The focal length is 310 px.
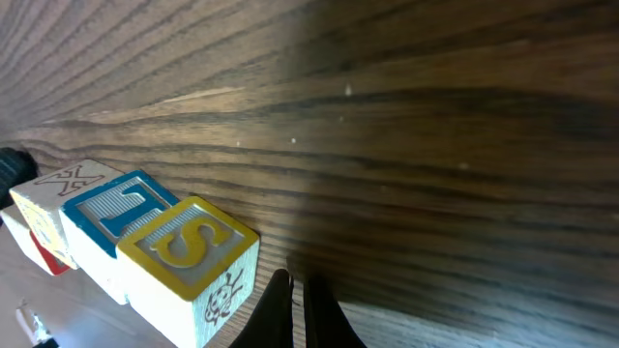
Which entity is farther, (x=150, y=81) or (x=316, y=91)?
(x=150, y=81)

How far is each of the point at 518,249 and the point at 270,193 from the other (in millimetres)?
60

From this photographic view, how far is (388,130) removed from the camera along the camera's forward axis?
6.3 centimetres

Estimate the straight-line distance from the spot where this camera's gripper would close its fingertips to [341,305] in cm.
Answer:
1.2

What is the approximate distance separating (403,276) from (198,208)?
0.220 feet

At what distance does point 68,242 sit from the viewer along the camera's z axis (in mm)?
110

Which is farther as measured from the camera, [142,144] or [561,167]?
[142,144]

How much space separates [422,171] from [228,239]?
0.202 feet

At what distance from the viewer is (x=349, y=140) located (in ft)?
0.23

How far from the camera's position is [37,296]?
439mm

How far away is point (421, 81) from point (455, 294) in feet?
0.16

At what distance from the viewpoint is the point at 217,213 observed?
104 millimetres

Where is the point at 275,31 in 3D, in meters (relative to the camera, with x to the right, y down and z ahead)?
(-0.007, -0.030, 0.067)

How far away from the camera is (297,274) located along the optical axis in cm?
10.0

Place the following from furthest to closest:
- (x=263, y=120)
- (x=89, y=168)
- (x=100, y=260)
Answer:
(x=89, y=168) > (x=100, y=260) > (x=263, y=120)

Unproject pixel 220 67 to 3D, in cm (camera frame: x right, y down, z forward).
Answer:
(-2.2, -2.7, 7.9)

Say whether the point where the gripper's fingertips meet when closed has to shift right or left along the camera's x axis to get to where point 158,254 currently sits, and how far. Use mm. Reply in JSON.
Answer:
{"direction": "left", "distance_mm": 41}

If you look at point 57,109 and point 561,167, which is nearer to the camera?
point 561,167

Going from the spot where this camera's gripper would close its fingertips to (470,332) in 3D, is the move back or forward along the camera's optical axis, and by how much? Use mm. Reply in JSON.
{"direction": "back", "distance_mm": 20}

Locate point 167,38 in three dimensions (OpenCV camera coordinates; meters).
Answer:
(-0.037, -0.036, 0.084)

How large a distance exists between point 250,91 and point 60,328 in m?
0.58

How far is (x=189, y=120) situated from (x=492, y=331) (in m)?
0.10

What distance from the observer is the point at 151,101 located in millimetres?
100

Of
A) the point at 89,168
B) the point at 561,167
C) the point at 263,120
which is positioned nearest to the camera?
the point at 561,167

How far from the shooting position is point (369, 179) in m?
0.07

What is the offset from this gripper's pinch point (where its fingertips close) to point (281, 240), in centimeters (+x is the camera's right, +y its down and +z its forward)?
(-0.7, -1.4, 0.2)

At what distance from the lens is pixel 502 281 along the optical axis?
65mm
